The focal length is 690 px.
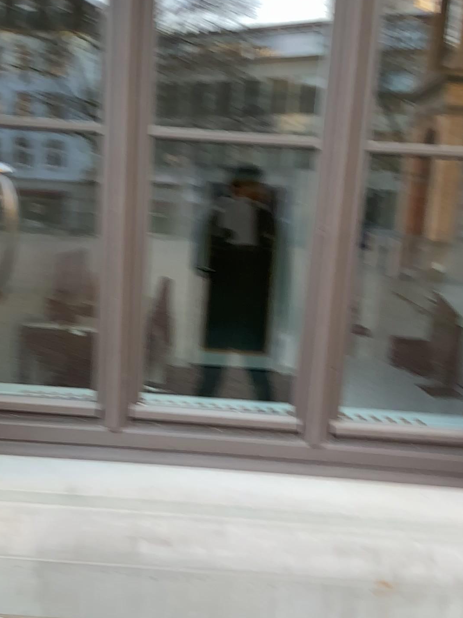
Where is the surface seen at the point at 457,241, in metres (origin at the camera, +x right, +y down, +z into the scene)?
(1.31, -0.39, 4.01)

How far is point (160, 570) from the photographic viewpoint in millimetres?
1644

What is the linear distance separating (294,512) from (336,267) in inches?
25.6

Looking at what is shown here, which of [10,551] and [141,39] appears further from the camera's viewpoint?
[141,39]

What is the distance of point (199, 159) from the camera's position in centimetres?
188

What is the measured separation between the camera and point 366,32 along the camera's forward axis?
5.98 ft

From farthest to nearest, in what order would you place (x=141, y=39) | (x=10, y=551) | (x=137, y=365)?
1. (x=137, y=365)
2. (x=141, y=39)
3. (x=10, y=551)

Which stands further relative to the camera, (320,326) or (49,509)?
(320,326)

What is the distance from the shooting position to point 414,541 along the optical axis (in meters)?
1.70

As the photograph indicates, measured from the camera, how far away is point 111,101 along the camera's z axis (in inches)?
71.7

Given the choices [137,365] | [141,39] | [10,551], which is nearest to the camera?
[10,551]

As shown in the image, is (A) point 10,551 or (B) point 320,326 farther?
(B) point 320,326

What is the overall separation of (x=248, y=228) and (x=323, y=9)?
58 cm

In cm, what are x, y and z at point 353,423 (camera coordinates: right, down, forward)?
(35, 33, 195)

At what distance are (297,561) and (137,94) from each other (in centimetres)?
125

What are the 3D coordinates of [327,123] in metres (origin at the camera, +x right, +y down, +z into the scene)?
(0.25, -0.48, 1.80)

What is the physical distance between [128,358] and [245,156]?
0.64 meters

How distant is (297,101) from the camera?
1827 millimetres

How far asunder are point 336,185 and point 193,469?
844mm

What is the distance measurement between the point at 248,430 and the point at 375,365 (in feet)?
7.29

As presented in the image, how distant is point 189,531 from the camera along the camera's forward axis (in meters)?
1.70

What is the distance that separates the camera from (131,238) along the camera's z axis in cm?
187

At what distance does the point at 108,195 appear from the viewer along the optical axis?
6.10 feet
